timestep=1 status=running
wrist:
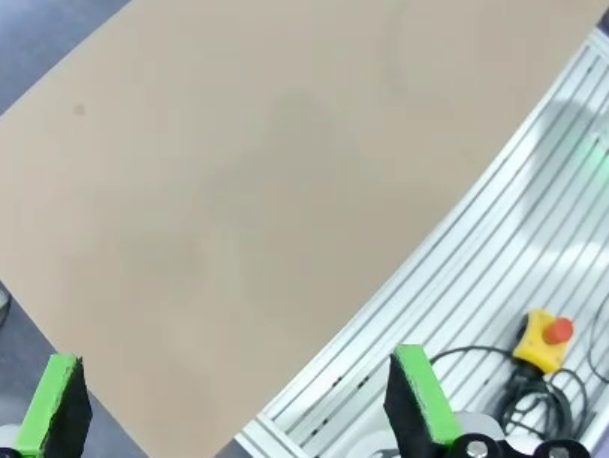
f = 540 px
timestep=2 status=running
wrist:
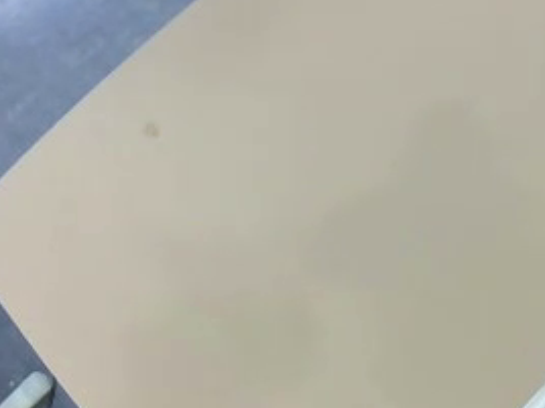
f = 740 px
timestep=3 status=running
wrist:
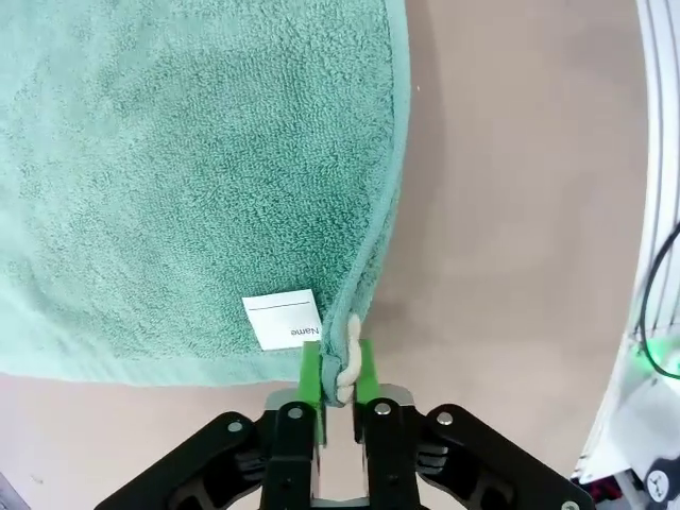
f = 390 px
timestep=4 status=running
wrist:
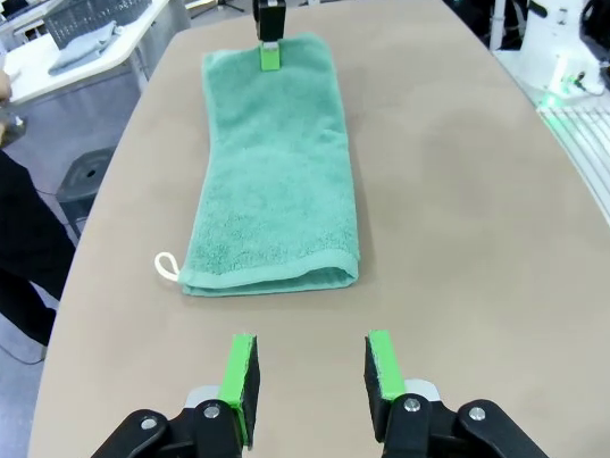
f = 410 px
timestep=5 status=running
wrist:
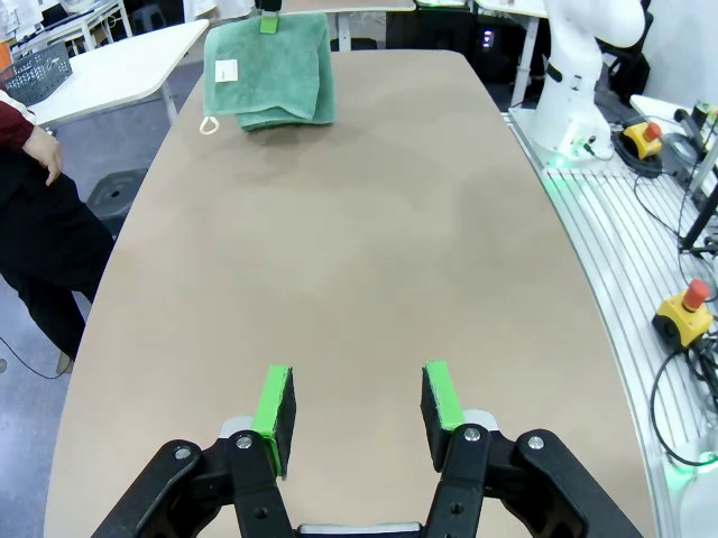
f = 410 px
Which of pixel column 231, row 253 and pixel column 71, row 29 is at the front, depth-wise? It's pixel column 231, row 253.
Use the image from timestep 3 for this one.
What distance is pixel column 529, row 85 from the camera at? Roughly 12.8 cm.
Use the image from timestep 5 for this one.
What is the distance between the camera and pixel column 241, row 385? That's 37.0 cm.
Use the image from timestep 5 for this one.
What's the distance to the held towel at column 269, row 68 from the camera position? About 51.3 cm from the camera.
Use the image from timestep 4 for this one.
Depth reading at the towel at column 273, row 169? I'd estimate 45.4 cm.
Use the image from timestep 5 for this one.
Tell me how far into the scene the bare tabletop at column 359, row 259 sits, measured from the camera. Looks like 46.0 cm.
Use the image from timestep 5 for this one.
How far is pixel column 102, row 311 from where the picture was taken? Roughly 42.4 cm.
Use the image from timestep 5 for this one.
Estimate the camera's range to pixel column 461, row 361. Maybe 37.9 cm.
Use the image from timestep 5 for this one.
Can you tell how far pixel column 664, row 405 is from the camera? Around 45.8 cm.
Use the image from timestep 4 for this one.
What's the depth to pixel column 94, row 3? Estimated at 92.6 cm.
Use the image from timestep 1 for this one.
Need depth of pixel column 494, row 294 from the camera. About 85.4 cm.
